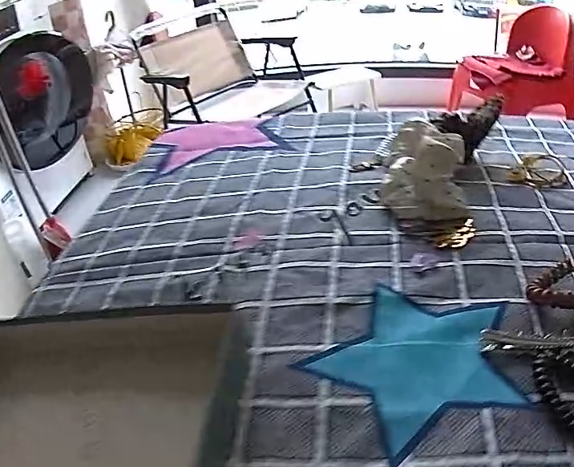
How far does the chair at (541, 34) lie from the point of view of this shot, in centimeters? 157.3
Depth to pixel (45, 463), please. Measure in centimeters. 24.6
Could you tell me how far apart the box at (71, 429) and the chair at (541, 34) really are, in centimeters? 188.0
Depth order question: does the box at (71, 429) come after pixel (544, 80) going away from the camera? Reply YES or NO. NO
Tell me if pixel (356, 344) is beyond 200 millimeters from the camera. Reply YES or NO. YES
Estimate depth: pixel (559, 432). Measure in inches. 8.2
